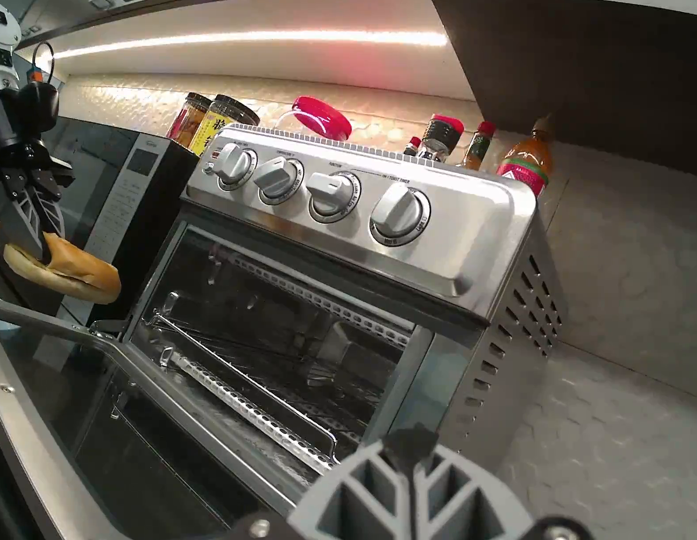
Q: Compute the depth of the spot at column 76, row 138 in camera coordinates.
(A) 7.9 cm
(B) 70.2 cm
(C) 33.9 cm
(D) 16.3 cm
A: (B)
Q: depth from camera for the spot at column 144, row 282
(A) 51.5 cm
(B) 80.7 cm
A: (A)
Q: Is the gap between the camera and the spot at column 330, row 171 smaller than 20 cm?
(A) No
(B) Yes
A: (A)
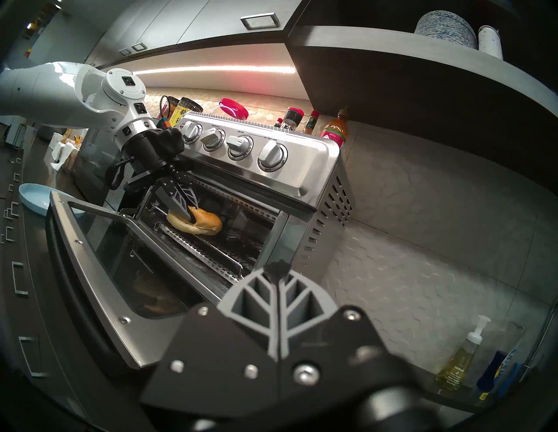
Q: Compute the depth of the spot at column 97, row 264 in camera coordinates.
(A) 21.3 cm
(B) 40.7 cm
A: (A)
Q: depth from camera for the spot at column 456, row 67
(A) 55.2 cm
(B) 31.6 cm
(C) 168.0 cm
(D) 96.3 cm
A: (B)
Q: Is the gap between the camera and the spot at column 393, row 80 smaller than 30 cm?
(A) Yes
(B) No
A: (B)
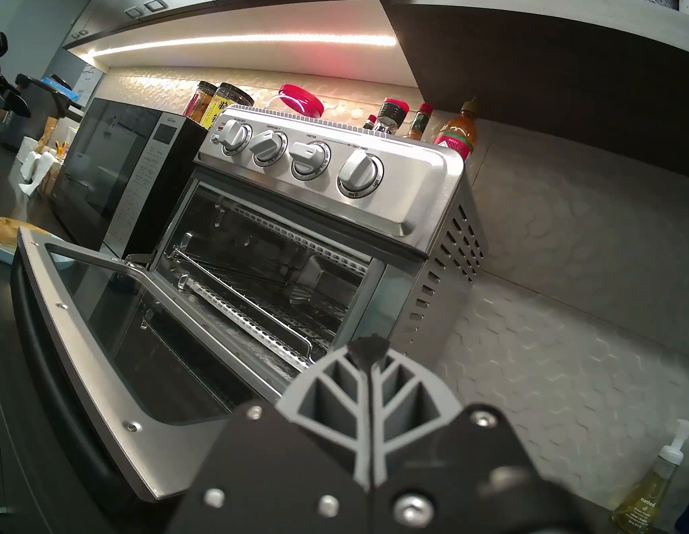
Q: Compute the depth of the spot at column 257, row 436 in camera coordinates.
(A) 3.5 cm
(B) 1.7 cm
(C) 7.2 cm
A: (C)
Q: depth from camera for the spot at column 580, row 53
(A) 17.7 cm
(B) 8.4 cm
(C) 37.5 cm
A: (C)
Q: Is the gap between the camera and the spot at column 403, row 299 smaller than 10 cm?
(A) Yes
(B) No
A: (B)
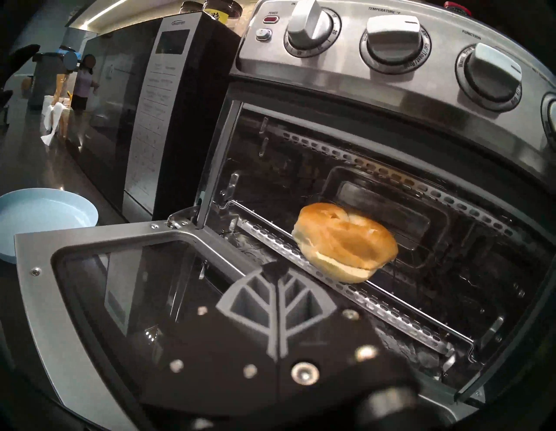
Q: Compute the depth of the spot at column 220, row 194 in camera coordinates.
(A) 15.7 cm
(B) 42.0 cm
(C) 25.6 cm
(D) 68.6 cm
A: (C)
Q: depth from camera for the spot at column 247, row 336
(A) 2.2 cm
(B) 10.1 cm
(C) 3.6 cm
(D) 6.1 cm
A: (D)
Q: Is the gap between the camera and the spot at column 211, row 202 smaller than 40 cm?
(A) Yes
(B) No
A: (A)
